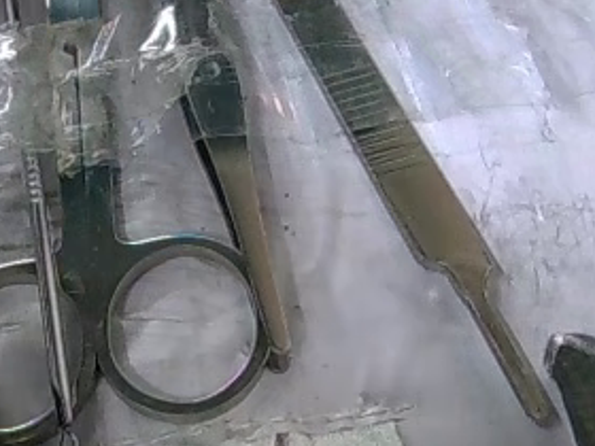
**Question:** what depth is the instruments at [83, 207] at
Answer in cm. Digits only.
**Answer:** 11

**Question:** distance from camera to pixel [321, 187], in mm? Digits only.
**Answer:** 121

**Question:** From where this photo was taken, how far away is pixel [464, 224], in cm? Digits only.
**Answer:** 12

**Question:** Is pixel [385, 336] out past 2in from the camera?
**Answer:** yes

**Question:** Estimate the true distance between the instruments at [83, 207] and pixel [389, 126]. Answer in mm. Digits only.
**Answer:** 47

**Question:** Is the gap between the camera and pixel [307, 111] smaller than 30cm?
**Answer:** yes

